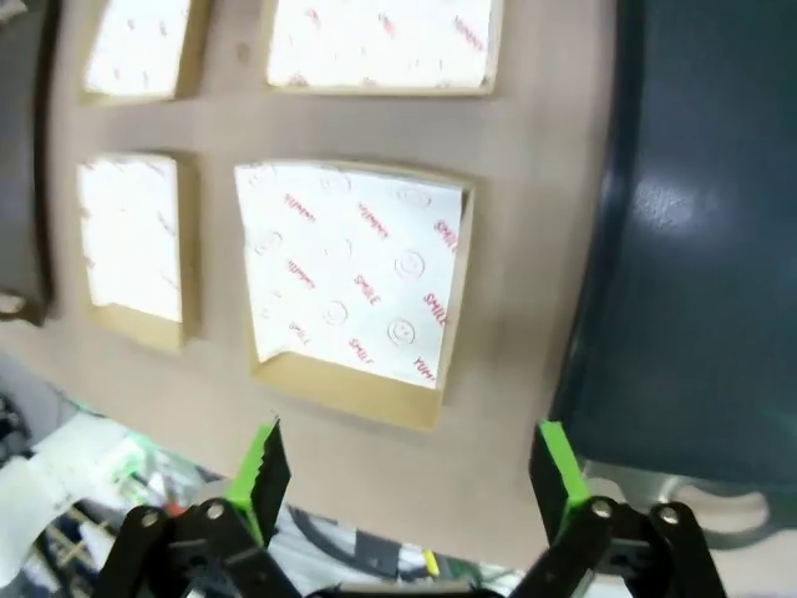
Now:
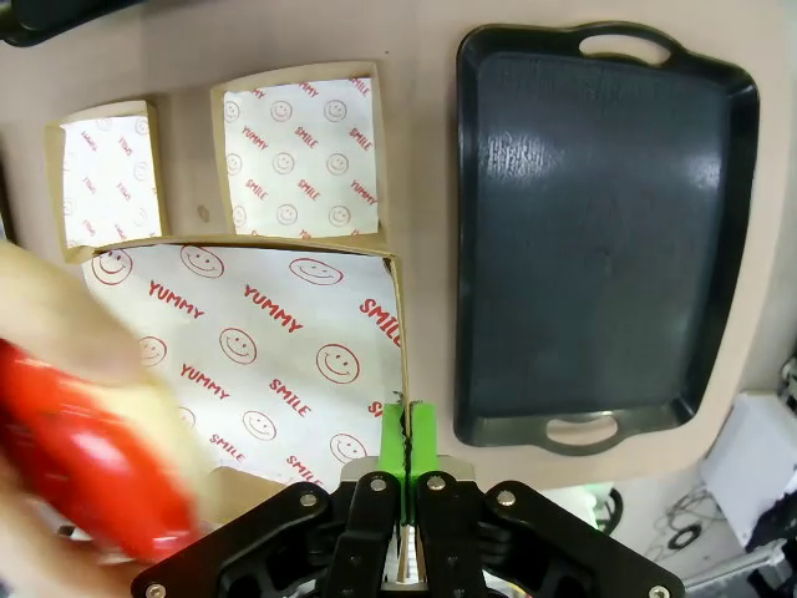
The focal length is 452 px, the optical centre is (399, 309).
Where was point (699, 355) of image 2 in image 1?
out of view
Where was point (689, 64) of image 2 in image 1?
out of view
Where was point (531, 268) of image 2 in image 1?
[713, 206]
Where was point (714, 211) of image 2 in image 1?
out of view
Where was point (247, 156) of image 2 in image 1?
out of view
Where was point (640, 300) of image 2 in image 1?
out of view
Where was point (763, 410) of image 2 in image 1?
out of view
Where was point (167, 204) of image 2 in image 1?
[204, 42]
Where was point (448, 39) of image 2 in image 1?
out of view
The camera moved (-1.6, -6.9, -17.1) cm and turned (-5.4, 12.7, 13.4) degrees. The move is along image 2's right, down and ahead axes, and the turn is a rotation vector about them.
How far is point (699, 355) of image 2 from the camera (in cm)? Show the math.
Same point in image 1: out of view, so can't triangulate
Estimated depth ≈ 41.5 cm
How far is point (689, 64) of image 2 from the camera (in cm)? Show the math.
Same point in image 1: out of view, so can't triangulate
Estimated depth ≈ 28.9 cm
